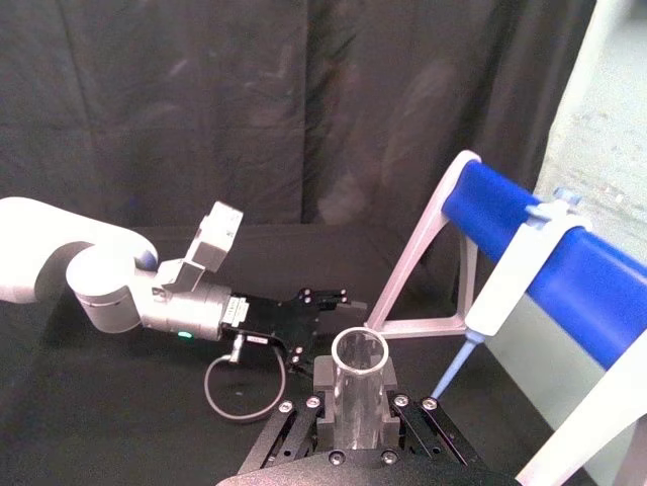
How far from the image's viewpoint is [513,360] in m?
0.954

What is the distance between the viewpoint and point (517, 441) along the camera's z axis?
17.83 inches

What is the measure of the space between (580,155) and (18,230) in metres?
0.874

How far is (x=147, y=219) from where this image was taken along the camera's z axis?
795mm

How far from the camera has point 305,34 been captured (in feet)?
2.181

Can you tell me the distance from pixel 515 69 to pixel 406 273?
0.505 meters

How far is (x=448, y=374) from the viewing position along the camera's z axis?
15.29 inches

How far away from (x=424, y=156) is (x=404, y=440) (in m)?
0.773

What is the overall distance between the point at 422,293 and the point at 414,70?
419 mm

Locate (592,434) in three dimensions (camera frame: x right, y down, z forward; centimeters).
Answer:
(17.9, 12.6, 26.1)

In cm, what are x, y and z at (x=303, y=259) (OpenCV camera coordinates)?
(-3.5, 2.9, 74.3)

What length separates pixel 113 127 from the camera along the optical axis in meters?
0.693

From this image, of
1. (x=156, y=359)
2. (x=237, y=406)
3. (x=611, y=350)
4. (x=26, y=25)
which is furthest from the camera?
(x=26, y=25)

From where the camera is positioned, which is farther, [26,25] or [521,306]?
[521,306]

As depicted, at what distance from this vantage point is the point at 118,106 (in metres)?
0.678

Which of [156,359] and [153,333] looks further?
[153,333]

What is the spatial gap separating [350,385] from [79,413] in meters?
0.413

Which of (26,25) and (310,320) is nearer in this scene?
(310,320)

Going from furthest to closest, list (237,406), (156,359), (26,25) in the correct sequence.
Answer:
(26,25) > (156,359) > (237,406)

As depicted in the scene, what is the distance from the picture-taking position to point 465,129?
822mm

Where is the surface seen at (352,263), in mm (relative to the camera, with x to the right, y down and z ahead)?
(56, 37, 749)

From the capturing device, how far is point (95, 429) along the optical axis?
407 millimetres

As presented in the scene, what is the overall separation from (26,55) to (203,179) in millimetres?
328
